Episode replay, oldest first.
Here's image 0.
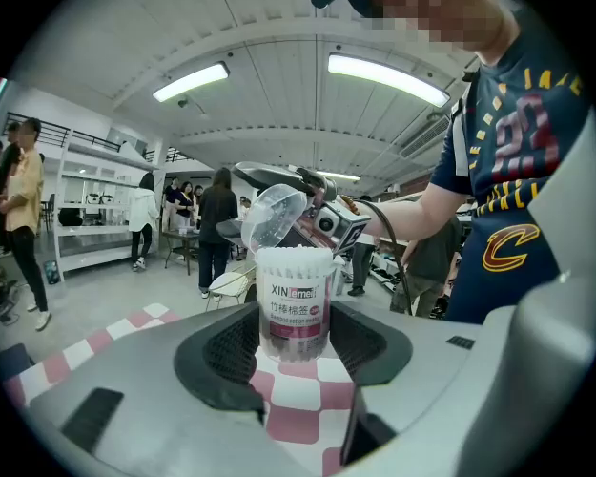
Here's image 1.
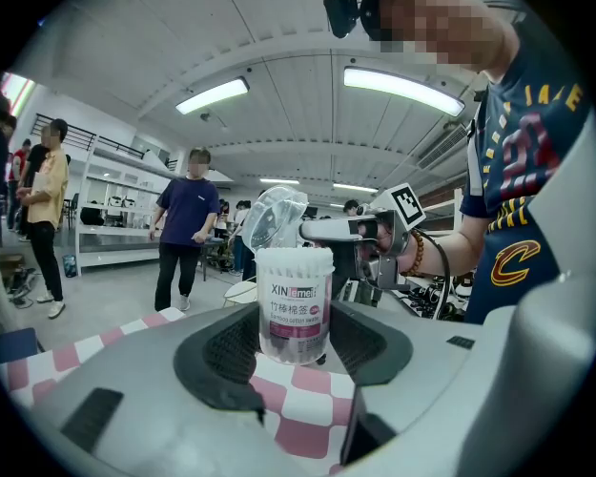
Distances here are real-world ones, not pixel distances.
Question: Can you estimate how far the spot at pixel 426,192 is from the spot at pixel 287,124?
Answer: 3.78 meters

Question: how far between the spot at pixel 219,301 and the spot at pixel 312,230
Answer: 2.04 meters

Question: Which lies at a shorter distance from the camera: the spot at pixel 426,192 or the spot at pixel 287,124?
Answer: the spot at pixel 287,124

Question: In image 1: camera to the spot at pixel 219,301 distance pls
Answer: 1.69 meters

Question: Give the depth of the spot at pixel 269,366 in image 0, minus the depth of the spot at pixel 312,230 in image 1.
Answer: 0.07 meters

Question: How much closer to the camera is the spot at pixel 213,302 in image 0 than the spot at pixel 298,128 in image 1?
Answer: 0.69 meters

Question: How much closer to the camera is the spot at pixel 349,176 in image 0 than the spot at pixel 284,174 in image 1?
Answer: 0.76 meters

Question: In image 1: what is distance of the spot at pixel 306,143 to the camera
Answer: 2.56 meters

